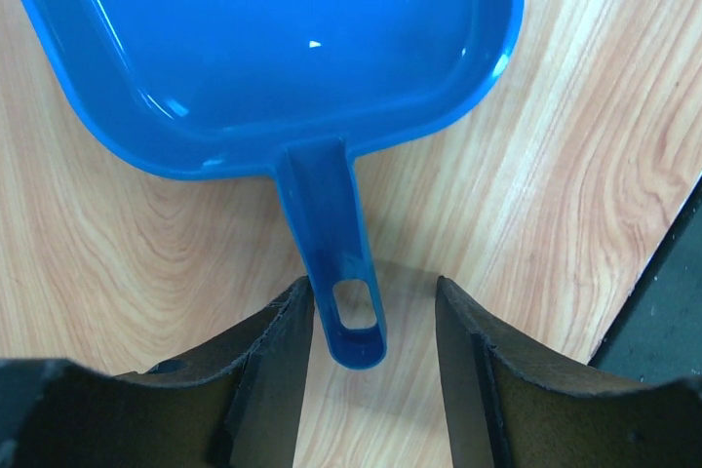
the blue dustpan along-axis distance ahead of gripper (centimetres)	3.2
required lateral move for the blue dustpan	left
